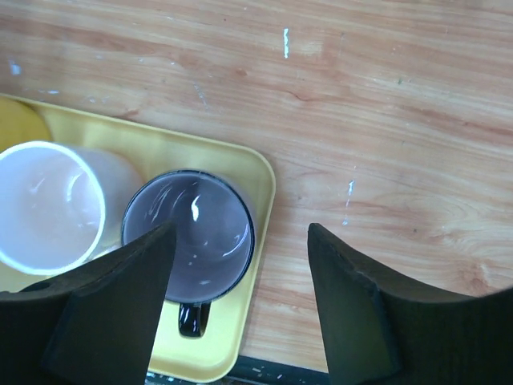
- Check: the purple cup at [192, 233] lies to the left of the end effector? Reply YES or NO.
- YES
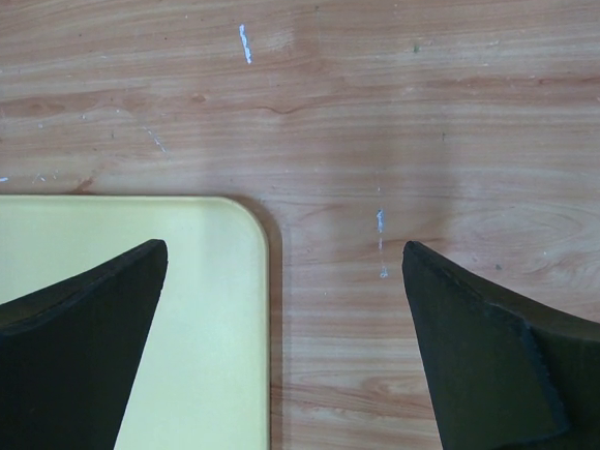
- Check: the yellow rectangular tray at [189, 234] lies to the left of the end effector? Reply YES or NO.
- YES
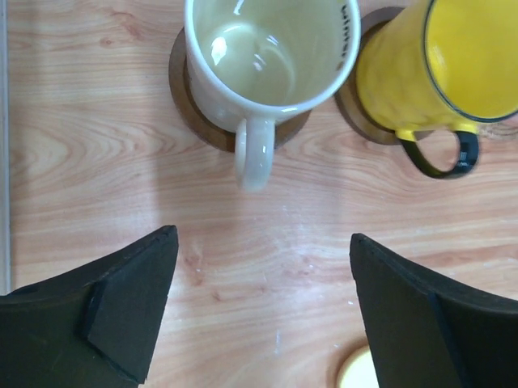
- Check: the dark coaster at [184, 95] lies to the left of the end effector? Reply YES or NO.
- YES
